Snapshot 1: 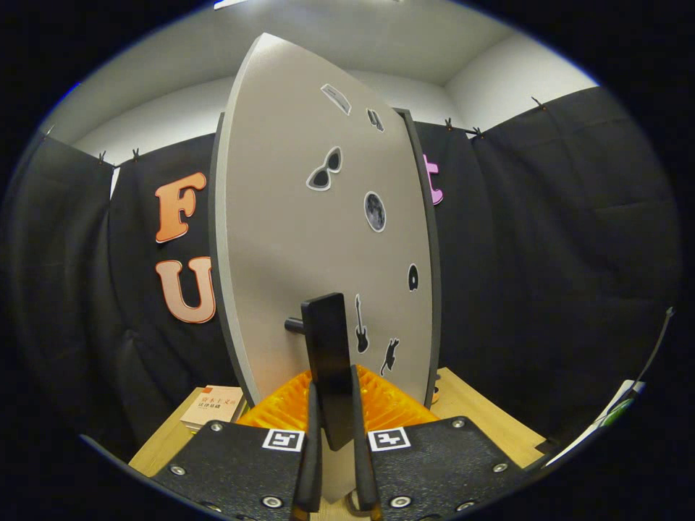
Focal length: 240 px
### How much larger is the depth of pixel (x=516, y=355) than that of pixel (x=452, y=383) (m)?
The gap is 0.162 m.

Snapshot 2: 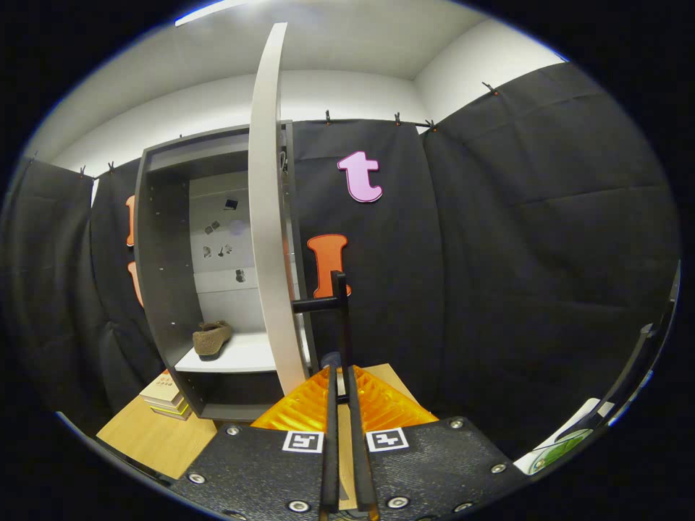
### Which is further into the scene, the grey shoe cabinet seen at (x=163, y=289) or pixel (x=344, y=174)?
Pixel (x=344, y=174) is the more distant one.

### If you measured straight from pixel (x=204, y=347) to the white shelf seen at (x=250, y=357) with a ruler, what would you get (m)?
Best guess: 0.112 m.

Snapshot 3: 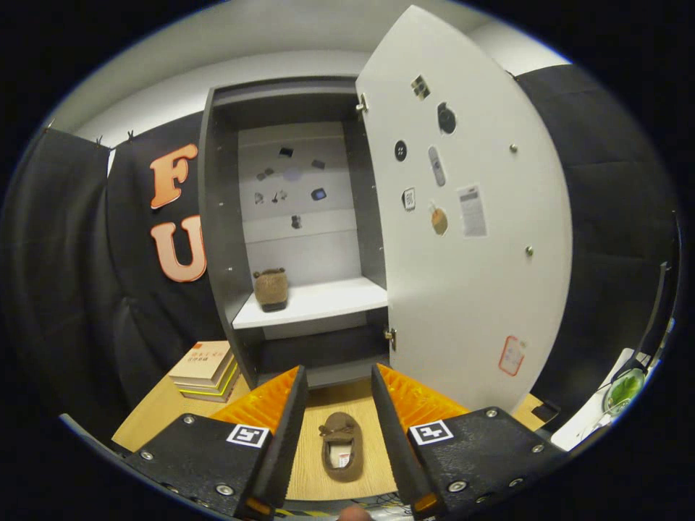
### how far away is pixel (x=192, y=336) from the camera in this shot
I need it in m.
That's 0.789 m.

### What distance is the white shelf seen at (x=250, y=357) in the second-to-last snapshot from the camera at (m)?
About 0.480 m.

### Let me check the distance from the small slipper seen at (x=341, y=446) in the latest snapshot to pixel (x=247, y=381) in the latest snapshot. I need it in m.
About 0.263 m.

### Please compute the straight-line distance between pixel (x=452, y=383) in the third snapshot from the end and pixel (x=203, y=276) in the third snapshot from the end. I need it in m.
Somewhere around 0.982 m.

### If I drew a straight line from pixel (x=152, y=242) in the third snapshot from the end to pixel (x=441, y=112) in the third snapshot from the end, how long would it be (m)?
Approximately 1.765 m.

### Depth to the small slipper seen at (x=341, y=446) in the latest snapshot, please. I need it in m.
It's roughly 0.338 m from the lens.

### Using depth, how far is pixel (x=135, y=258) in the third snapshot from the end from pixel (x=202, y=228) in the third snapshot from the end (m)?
Best guess: 0.401 m.

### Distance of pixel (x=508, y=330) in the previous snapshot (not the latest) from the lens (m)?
Close to 0.798 m.

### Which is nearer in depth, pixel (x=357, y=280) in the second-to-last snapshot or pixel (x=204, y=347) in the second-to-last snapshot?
Pixel (x=204, y=347) in the second-to-last snapshot is nearer the lens.

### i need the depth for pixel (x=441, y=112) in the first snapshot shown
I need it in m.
The depth is 1.133 m.

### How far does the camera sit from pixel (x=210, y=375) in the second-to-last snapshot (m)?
Close to 0.540 m.

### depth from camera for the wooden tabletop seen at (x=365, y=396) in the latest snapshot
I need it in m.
It's about 0.511 m away.

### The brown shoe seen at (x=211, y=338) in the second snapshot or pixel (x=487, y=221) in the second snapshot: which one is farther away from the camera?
The farther one is pixel (x=487, y=221) in the second snapshot.

